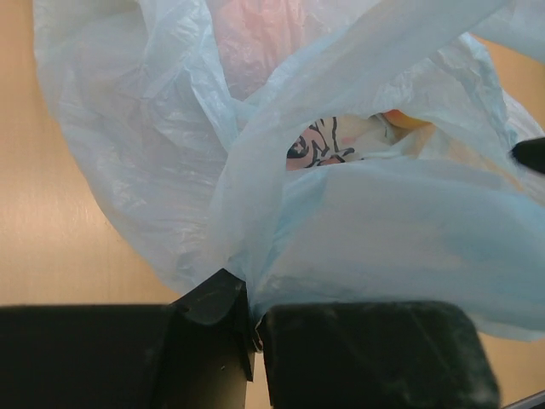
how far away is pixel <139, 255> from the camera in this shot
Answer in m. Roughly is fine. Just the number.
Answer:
0.24
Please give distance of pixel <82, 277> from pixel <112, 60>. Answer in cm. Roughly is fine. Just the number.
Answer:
15
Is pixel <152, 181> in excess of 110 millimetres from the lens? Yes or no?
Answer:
Yes.
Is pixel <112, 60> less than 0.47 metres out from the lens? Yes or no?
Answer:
Yes.
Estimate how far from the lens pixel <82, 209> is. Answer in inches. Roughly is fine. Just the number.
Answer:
9
